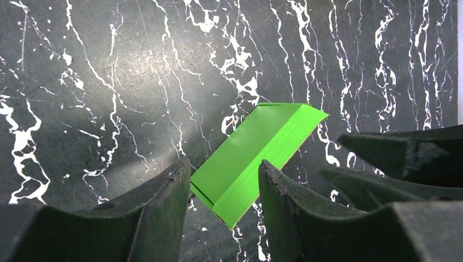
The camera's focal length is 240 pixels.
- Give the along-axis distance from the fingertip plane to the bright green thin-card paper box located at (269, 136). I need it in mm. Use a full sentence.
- The approach-axis offset between the TCP and the bright green thin-card paper box located at (269, 136) is 47 millimeters.
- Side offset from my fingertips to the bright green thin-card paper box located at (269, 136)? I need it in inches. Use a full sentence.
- To be in line with the bright green thin-card paper box located at (269, 136), the fingertips should slide 1.5 inches to the right.
